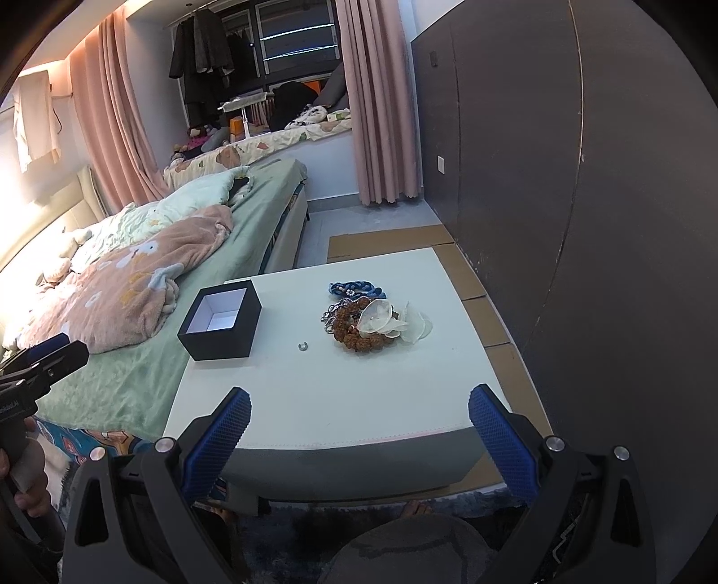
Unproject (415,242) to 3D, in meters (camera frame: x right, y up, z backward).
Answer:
(0.309, 0.355, -1.449)

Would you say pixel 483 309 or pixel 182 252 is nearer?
pixel 182 252

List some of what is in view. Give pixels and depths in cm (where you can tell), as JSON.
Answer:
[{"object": "small silver ring", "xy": [303, 346]}, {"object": "blue braided band", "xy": [355, 288]}, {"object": "black box", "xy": [221, 321], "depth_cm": 45.5}, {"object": "brown bead bracelet", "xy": [352, 335]}, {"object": "white table", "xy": [359, 395], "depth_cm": 31.8}]

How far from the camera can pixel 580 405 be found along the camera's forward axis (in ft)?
1.624

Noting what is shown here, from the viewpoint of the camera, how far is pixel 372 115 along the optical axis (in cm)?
140.5

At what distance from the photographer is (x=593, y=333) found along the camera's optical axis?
459 mm

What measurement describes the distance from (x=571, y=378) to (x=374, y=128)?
1.656 meters

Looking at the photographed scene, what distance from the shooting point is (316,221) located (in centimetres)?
184.4

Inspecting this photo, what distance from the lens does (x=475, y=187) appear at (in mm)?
1011

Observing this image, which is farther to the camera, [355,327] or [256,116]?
[256,116]

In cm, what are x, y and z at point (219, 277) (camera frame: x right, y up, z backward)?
(-33.0, 7.1, -59.4)

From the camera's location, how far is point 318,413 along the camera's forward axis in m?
0.306

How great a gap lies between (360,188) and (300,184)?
0.403m

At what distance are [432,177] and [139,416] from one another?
179.6 centimetres

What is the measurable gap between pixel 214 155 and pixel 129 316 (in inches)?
68.10

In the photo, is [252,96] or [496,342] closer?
[496,342]

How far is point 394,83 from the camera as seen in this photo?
128.4 cm

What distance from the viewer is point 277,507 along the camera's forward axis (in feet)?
1.835
